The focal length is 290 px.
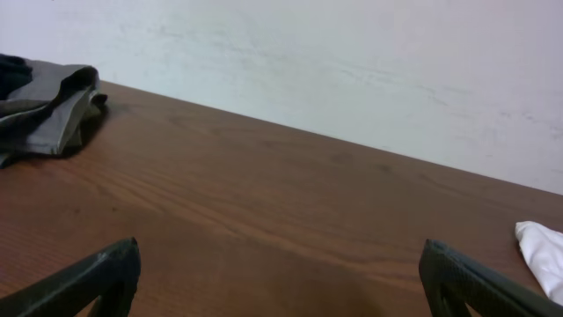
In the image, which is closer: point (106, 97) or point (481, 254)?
point (481, 254)

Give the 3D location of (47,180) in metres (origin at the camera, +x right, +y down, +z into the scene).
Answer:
(-0.297, 0.030, 0.364)

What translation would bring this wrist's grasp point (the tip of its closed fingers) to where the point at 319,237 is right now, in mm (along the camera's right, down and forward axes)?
(51, 65, 260)

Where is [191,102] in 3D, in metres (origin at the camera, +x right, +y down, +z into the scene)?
(-0.205, -0.128, 0.668)

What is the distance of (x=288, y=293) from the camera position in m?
0.279

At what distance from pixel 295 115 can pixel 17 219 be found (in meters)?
0.475

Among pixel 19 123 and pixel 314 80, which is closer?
pixel 19 123

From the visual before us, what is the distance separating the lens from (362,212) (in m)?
0.412

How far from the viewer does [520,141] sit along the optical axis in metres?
0.538

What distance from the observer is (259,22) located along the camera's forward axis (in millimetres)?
556

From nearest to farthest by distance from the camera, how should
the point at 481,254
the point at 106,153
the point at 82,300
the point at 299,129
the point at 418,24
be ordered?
the point at 82,300 → the point at 481,254 → the point at 106,153 → the point at 418,24 → the point at 299,129

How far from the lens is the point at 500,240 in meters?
0.407

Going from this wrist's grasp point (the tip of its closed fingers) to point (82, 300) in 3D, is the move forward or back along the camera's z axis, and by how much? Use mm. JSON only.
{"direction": "back", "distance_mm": 26}

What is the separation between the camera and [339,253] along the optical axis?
0.336 meters

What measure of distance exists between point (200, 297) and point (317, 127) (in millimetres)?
436

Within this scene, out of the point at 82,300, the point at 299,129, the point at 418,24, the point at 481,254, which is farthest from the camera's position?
the point at 299,129

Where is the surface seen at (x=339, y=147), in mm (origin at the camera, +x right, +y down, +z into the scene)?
(126, -20, 588)

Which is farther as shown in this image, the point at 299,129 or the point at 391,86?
the point at 299,129

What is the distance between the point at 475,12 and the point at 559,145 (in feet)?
0.977

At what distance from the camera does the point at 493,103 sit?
0.520 m

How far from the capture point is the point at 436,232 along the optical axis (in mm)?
399

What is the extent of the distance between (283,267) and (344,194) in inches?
7.07

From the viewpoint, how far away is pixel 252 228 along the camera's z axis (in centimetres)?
35.0

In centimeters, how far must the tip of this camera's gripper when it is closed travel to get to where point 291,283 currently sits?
21.7

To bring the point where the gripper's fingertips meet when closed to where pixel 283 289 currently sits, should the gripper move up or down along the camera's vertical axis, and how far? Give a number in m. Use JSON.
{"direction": "down", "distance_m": 0.097}

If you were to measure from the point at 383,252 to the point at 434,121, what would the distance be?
1.088 feet

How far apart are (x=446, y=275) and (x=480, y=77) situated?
55.8 centimetres
